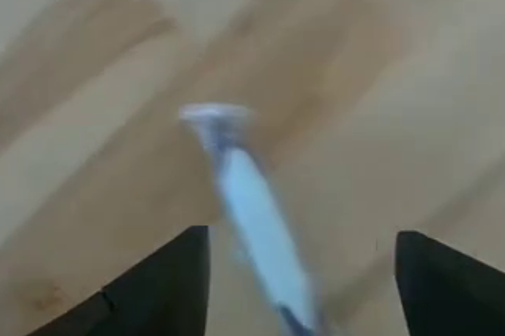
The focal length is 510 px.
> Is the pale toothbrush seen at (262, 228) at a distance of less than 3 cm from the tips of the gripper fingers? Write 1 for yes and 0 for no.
0
